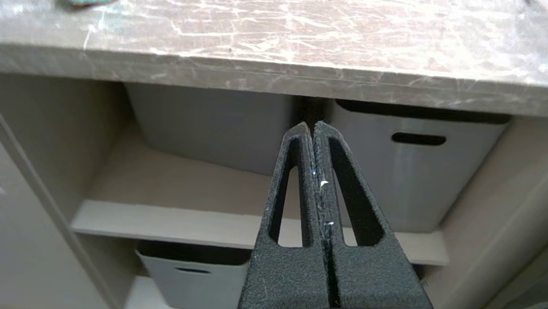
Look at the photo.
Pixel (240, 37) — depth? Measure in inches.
15
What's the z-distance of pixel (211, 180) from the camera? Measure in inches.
31
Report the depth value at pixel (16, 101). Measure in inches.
21
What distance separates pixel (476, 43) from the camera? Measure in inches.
15
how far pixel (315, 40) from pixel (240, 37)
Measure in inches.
3
